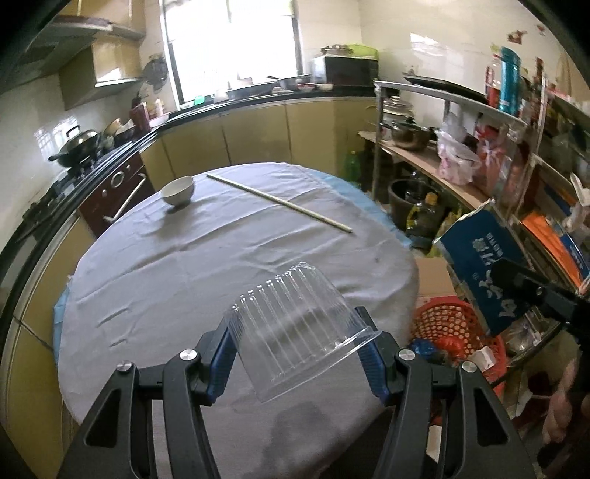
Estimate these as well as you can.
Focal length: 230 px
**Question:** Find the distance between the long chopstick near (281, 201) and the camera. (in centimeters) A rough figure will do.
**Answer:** 54 centimeters

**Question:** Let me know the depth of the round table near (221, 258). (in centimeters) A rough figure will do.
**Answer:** 42 centimeters

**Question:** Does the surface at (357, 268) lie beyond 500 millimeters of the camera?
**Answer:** No

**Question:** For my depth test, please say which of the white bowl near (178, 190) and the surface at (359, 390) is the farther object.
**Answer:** The white bowl near (178, 190)

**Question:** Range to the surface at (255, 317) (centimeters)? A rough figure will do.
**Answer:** 9 centimeters

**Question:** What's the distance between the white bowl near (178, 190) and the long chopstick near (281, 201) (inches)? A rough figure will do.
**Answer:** 13 inches

